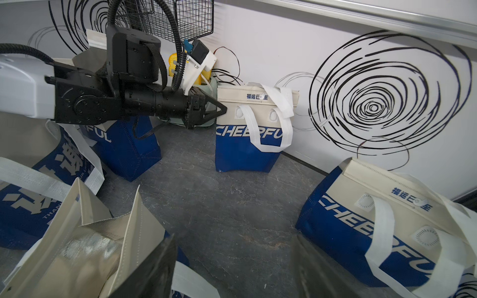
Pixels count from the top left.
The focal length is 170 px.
- the white handle strap near [287, 129] horizontal side vs hand: right
- remaining stroke from the gripper tips to the white handle strap near [287, 129] (cm): 34.3
- the bag near [366, 202] distance to camera (cm): 28.3
- lateral correction for the bag near [366, 202] (cm; positive means right): +22.5
